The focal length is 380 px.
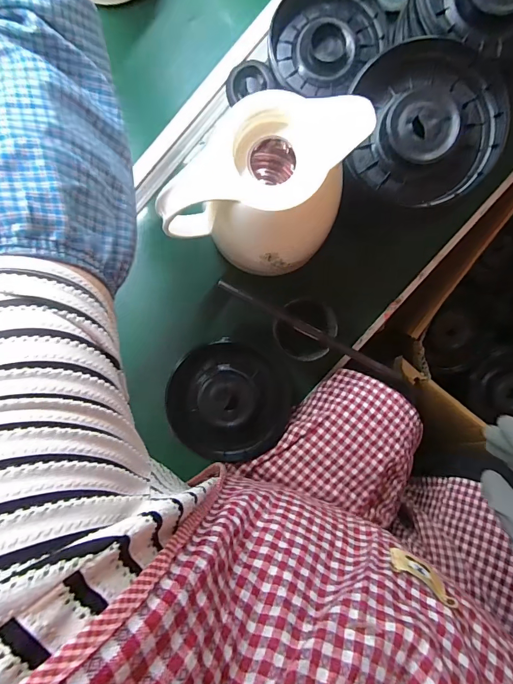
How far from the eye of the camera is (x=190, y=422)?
445mm

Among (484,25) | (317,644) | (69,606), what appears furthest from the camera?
(484,25)

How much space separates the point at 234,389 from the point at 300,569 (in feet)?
0.73

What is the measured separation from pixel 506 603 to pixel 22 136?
60.6 cm

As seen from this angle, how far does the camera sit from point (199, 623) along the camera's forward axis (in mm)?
166

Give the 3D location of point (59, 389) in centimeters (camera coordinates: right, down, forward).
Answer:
(-9.6, 2.3, 18.5)

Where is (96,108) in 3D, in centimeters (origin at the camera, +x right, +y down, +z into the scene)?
(-11.6, -16.9, 27.3)

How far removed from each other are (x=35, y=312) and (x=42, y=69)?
16.8cm

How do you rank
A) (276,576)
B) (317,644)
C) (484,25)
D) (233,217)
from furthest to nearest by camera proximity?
(484,25)
(233,217)
(276,576)
(317,644)

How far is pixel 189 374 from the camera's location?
0.45m

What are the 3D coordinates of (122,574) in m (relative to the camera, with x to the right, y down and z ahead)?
(-0.054, 0.093, 0.152)

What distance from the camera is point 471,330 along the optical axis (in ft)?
2.08

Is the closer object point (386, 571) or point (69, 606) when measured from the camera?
point (69, 606)

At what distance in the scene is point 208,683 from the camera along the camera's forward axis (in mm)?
158

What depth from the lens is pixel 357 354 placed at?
1.505ft

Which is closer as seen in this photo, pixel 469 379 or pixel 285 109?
pixel 285 109

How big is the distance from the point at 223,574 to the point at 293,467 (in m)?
0.23

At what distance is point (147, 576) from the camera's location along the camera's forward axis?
0.513 feet

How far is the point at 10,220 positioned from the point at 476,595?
559mm

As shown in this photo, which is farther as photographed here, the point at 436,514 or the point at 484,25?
the point at 436,514

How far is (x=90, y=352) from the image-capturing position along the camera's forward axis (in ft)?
0.69

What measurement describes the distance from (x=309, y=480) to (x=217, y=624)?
25.7 centimetres

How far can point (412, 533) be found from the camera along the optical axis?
0.51m
